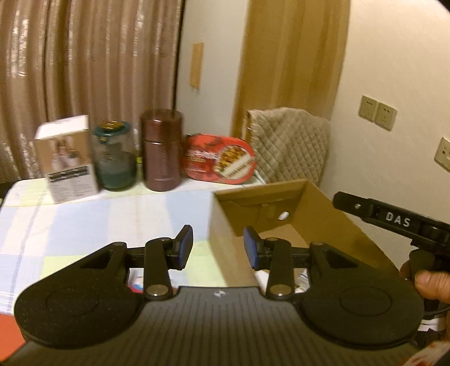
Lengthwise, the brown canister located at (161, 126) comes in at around 21 cm.
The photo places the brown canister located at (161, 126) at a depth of 46 cm.
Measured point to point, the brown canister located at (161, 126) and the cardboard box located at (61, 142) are 24 cm apart.
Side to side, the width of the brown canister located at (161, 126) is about 10 cm.
